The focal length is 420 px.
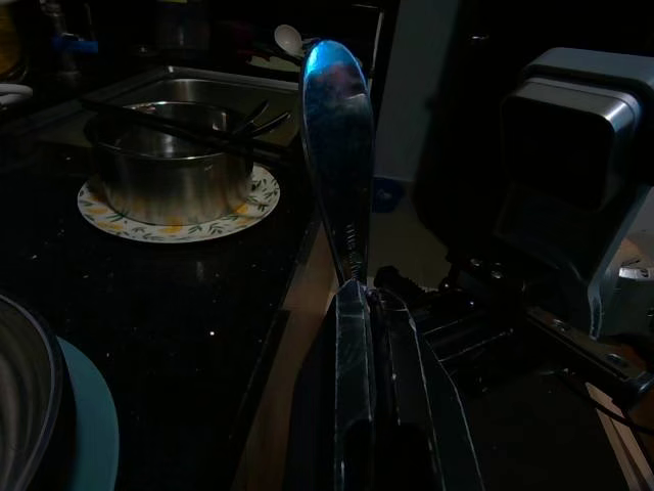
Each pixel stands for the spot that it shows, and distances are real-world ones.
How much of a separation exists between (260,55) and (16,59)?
0.526 metres

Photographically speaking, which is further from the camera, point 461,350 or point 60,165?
point 60,165

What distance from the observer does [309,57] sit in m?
0.109

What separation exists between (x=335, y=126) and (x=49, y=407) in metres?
0.138

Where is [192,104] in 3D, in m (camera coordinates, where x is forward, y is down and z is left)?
(0.433, -0.144, 0.143)

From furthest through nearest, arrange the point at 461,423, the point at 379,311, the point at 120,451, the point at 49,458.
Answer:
the point at 120,451 → the point at 49,458 → the point at 379,311 → the point at 461,423

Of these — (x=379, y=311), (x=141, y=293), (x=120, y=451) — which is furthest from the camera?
(x=141, y=293)

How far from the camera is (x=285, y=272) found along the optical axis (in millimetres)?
347

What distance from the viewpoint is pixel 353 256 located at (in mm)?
112

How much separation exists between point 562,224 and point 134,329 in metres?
0.255

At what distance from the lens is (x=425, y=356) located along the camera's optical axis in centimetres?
7.8

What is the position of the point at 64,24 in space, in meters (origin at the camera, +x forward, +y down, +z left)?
(0.659, -0.349, 0.423)

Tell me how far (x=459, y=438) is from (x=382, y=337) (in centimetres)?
2.3

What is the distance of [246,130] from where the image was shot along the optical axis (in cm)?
40.6

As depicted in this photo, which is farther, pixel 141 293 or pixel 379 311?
pixel 141 293

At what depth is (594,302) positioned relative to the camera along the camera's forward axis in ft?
0.537

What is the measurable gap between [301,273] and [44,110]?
50.9 cm

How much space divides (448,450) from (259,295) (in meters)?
0.266

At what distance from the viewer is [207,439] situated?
0.215m

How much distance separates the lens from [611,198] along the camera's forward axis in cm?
15.0

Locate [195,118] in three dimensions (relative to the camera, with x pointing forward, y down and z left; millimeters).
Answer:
(436, -131, 141)

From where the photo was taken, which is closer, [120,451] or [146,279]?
[120,451]

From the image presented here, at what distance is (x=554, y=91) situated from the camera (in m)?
0.141
